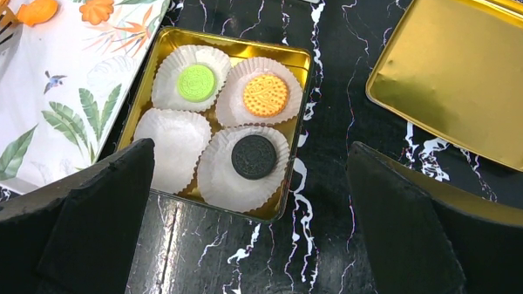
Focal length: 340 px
If a robot misplaced the green cookie near (198, 82) onto the gold lid's location, which direction in the image fixes it, right or left?
Answer: left
Turn the photo upside down with a half-turn. Is the orange cookie near (265, 93) then to the right or left of the gold lid?
Answer: right
When handing tools across in bottom-to-top image order, which of the green cookie near (198, 82) or the black cookie near (254, 155) passes over first?
Answer: the black cookie
